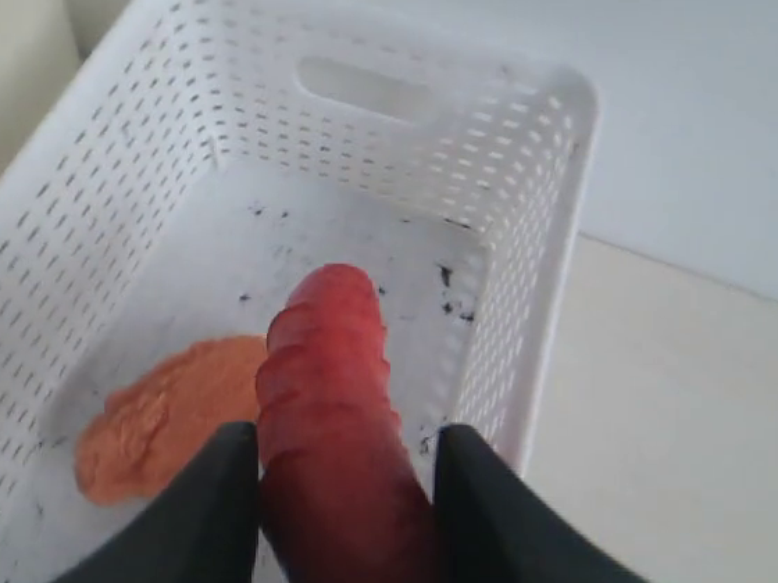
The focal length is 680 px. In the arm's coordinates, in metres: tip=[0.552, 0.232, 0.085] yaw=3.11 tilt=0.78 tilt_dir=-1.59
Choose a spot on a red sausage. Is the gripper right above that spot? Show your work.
Red sausage: pixel (328, 381)
Spot straight below the gripper: (351, 475)
Offset right in the image: about -0.004 m
Offset up in the image: about 0.014 m
Image right, in the arm's axes = (cos(yaw), sin(yaw)) = (cos(3.11), sin(3.11)) = (-1.000, 0.032)
Image up, in the arm's axes = (-sin(yaw), cos(yaw)) = (-0.032, -1.000)
Move = offset right * image right + offset up * image up = -0.004 * (-1.000, 0.032) + 0.014 * (-0.032, -1.000) = (0.004, -0.014) m
Target = tip + move = (0.552, 0.232) + (0.004, -0.014) = (0.556, 0.218) m
Distance to move = sqrt(0.004^2 + (-0.014)^2) = 0.015 m
Lined up (within 0.02 m)? 0.015 < 0.02, so yes
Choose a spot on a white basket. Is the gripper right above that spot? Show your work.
White basket: pixel (542, 171)
Spot straight below the gripper: (351, 475)
Offset right in the image: about 0.063 m
Offset up in the image: about 0.106 m
Image right, in the arm's axes = (cos(yaw), sin(yaw)) = (cos(3.11), sin(3.11)) = (-1.000, 0.032)
Image up, in the arm's axes = (-sin(yaw), cos(yaw)) = (-0.032, -1.000)
Move = offset right * image right + offset up * image up = 0.063 * (-1.000, 0.032) + 0.106 * (-0.032, -1.000) = (-0.066, -0.104) m
Target = tip + move = (0.552, 0.232) + (-0.066, -0.104) = (0.486, 0.128) m
Distance to move = sqrt((-0.066)^2 + (-0.104)^2) = 0.123 m
Lined up (within 0.02 m)? 0.123 >= 0.02, so no
